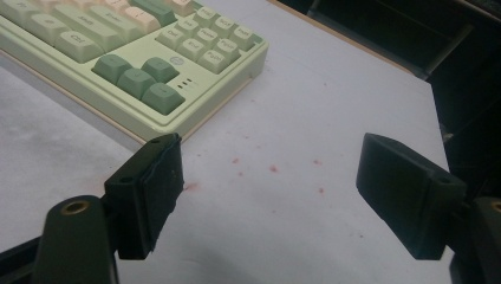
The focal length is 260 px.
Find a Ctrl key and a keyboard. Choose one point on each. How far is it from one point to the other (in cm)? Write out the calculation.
Ctrl key: at (73, 44), depth ≈ 15.5 cm
Keyboard: at (151, 60), depth ≈ 16.6 cm
Gap in the image plane ≈ 4.5 cm
Depth gap = 16.6 − 15.5 = 1.1 cm
Straight-line distance = √(gap in the image plane² + depth gap²) = √(4.5² + 1.1²) = 4.6 cm
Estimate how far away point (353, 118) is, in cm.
25.7
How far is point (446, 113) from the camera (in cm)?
136.6
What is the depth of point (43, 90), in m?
0.160
